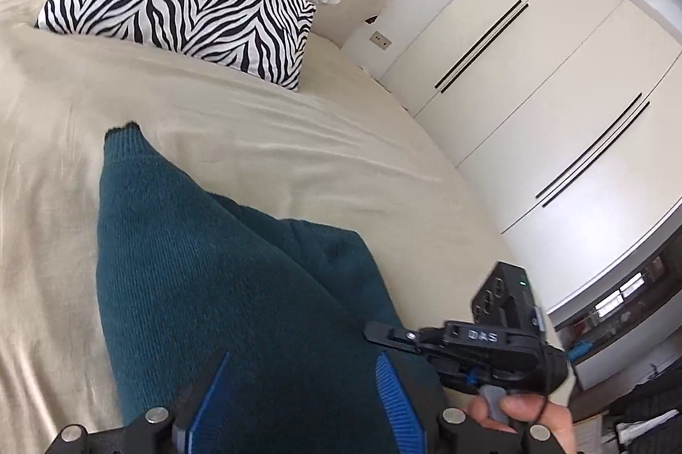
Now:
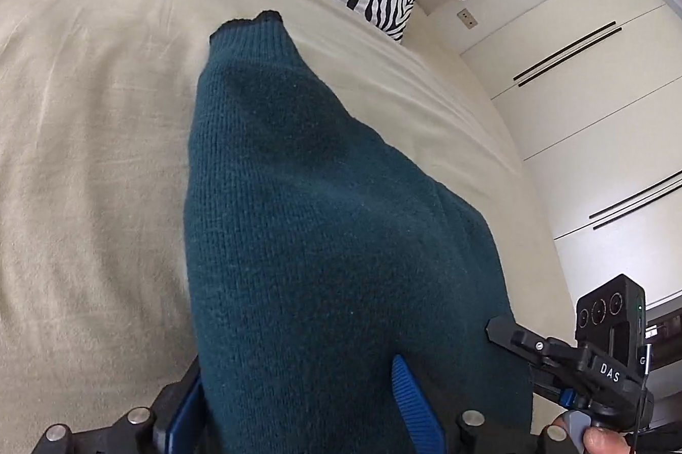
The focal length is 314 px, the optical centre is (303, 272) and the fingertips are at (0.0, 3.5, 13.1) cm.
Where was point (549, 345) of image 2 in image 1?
[420, 334]
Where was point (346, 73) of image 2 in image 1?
[219, 145]
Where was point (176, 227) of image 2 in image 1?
[90, 297]
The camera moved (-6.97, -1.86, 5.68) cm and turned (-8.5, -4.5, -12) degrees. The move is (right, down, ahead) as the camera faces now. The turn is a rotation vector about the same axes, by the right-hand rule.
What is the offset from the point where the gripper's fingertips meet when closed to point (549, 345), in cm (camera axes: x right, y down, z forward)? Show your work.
In image 1: (420, 334)
Lens distortion: too large to triangulate
Depth: about 15.4 cm
Right of the camera: about 16.1 cm
Down from the camera: about 4.8 cm
From the fingertips = (right, down, depth) - fingertips = (16.1, 4.8, 15.4) - (0.0, 3.5, 13.1) = (16.1, 1.3, 2.3) cm
If I closed now, would that point be between the fingertips? no
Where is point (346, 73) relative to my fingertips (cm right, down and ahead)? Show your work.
In image 1: (219, 145)
Lens distortion: too large to triangulate
Depth: about 24.4 cm
Right of the camera: about 3.9 cm
Down from the camera: about -18.3 cm
From the fingertips = (right, down, depth) - fingertips = (3.9, -18.3, 24.4) - (0.0, 3.5, 13.1) = (3.9, -21.8, 11.3) cm
If I closed now, would that point be between the fingertips? no
